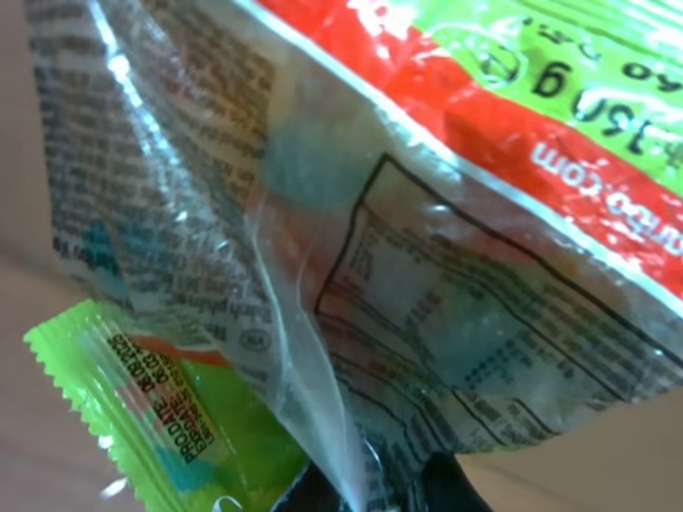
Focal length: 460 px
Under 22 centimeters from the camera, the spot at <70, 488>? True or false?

false

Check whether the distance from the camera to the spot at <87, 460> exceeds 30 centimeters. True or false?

true

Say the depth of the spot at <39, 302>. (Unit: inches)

I'd estimate 20.2 inches.

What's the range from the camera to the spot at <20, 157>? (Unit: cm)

Around 47.2 centimeters.

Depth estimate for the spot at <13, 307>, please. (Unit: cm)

The spot at <13, 307> sits about 49.9 centimeters away.

